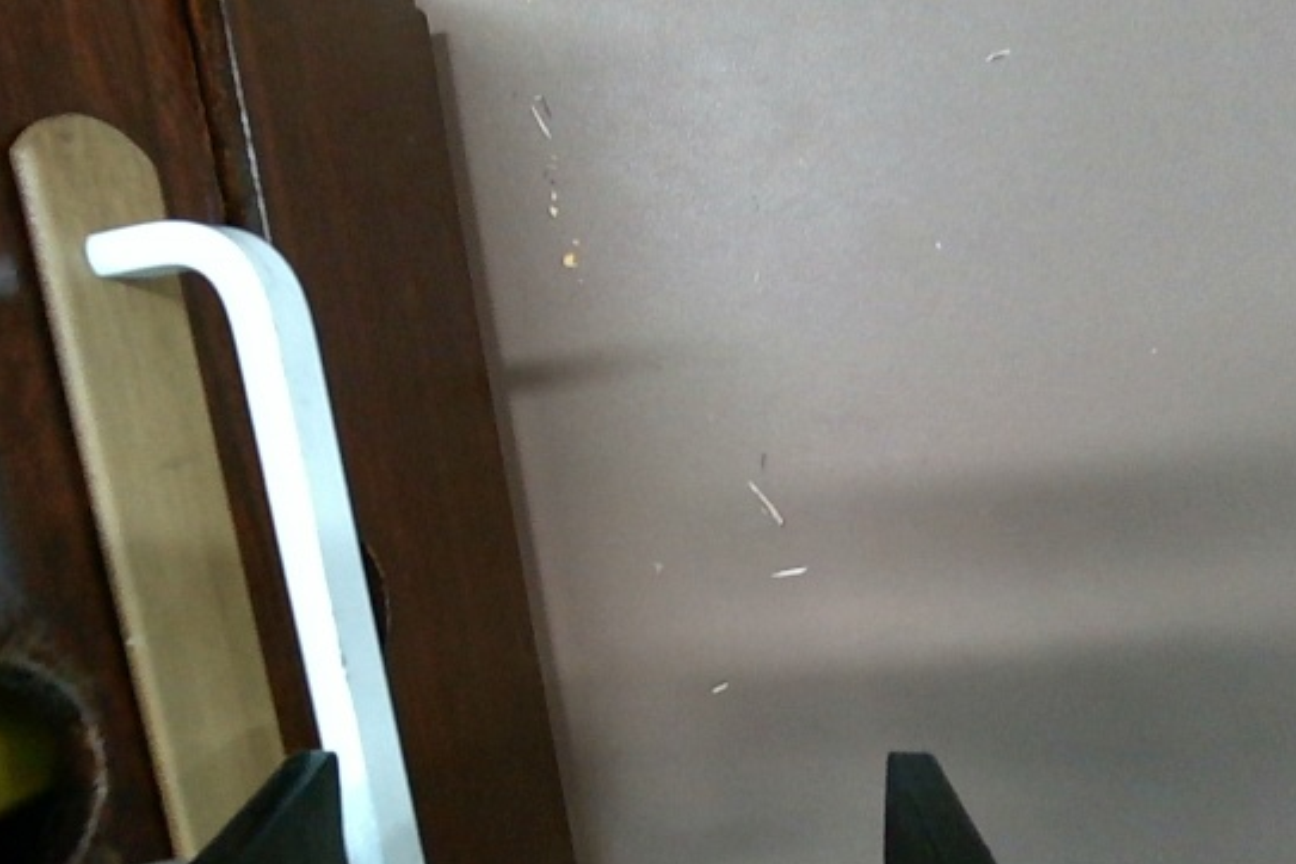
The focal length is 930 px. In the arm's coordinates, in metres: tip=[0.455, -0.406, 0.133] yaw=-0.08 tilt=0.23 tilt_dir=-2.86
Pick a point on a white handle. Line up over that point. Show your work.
White handle: at (266, 306)
Going straight down, the gripper lands at: (735, 544)
Offset right in the picture ≈ -0.053 m
Offset up in the picture ≈ 0.084 m
Picture right, in the arm's axes = (cos(yaw), sin(yaw)) = (cos(-0.08), sin(-0.08)) = (0.997, -0.080)
Picture up, in the arm's axes = (-sin(yaw), cos(yaw)) = (0.080, 0.997)
Move = offset right × picture right + offset up × picture up = -0.053 × (0.997, -0.080) + 0.084 × (0.080, 0.997) = (-0.046, 0.088) m
Target = tip + move = (0.455, -0.406) + (-0.046, 0.088) = (0.409, -0.318) m
Distance to move = √((-0.046)² + 0.088²) = 0.099 m
Lined up already (within 0.02 m)? 0.099 ≥ 0.02, so no
